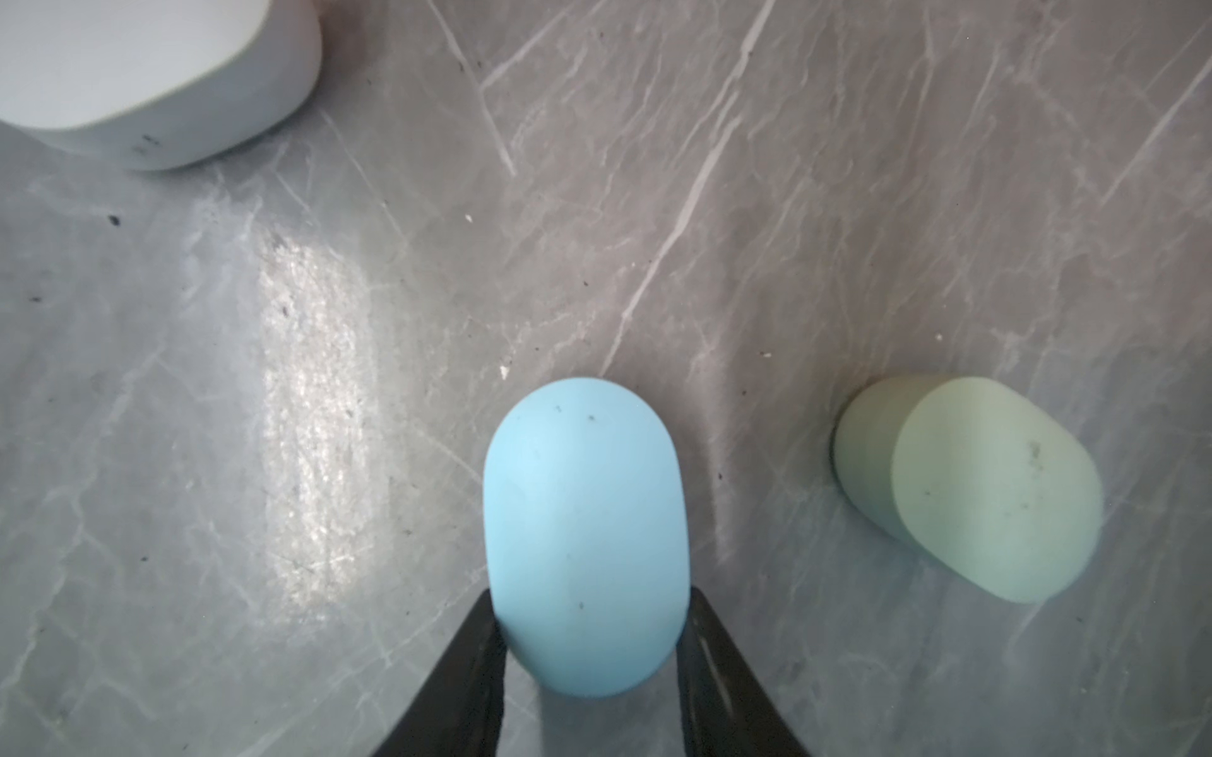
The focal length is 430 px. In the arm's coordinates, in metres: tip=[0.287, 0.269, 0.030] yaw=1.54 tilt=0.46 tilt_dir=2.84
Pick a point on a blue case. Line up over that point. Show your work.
Blue case: pixel (584, 524)
Going straight down, the gripper lands at: (587, 608)
Error right in the picture: about -0.003 m
Error up in the picture: about 0.023 m
Picture right, in the arm's axes = (cos(yaw), sin(yaw)) = (cos(1.54), sin(1.54)) = (0.031, 1.000)
Picture up, in the arm's axes = (-sin(yaw), cos(yaw)) = (-1.000, 0.031)
Move = error right * picture right + error up * picture up = -0.003 * (0.031, 1.000) + 0.023 * (-1.000, 0.031) = (-0.023, -0.002) m
New position = tip + move = (0.287, 0.269) + (-0.023, -0.002) = (0.264, 0.267) m
Distance to move = sqrt((-0.023)^2 + (-0.002)^2) = 0.023 m
Lined up before moving (within 0.02 m)? 0.023 >= 0.02, so no
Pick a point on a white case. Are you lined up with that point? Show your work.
White case: pixel (150, 71)
Going straight down, the gripper lands at: (587, 608)
Error right in the picture: about -0.078 m
Error up in the picture: about 0.099 m
Picture right, in the arm's axes = (cos(yaw), sin(yaw)) = (cos(1.54), sin(1.54)) = (0.031, 1.000)
Picture up, in the arm's axes = (-sin(yaw), cos(yaw)) = (-1.000, 0.031)
Move = error right * picture right + error up * picture up = -0.078 * (0.031, 1.000) + 0.099 * (-1.000, 0.031) = (-0.101, -0.075) m
New position = tip + move = (0.287, 0.269) + (-0.101, -0.075) = (0.186, 0.194) m
Distance to move = sqrt((-0.101)^2 + (-0.075)^2) = 0.126 m
Lined up (within 0.02 m)? 0.126 >= 0.02, so no
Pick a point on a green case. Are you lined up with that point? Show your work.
Green case: pixel (983, 484)
Going straight down, the gripper lands at: (587, 608)
Error right in the picture: about 0.088 m
Error up in the picture: about 0.025 m
Picture right, in the arm's axes = (cos(yaw), sin(yaw)) = (cos(1.54), sin(1.54)) = (0.031, 1.000)
Picture up, in the arm's axes = (-sin(yaw), cos(yaw)) = (-1.000, 0.031)
Move = error right * picture right + error up * picture up = 0.088 * (0.031, 1.000) + 0.025 * (-1.000, 0.031) = (-0.022, 0.089) m
New position = tip + move = (0.287, 0.269) + (-0.022, 0.089) = (0.265, 0.358) m
Distance to move = sqrt((-0.022)^2 + 0.089^2) = 0.092 m
Lined up (within 0.02 m)? 0.092 >= 0.02, so no
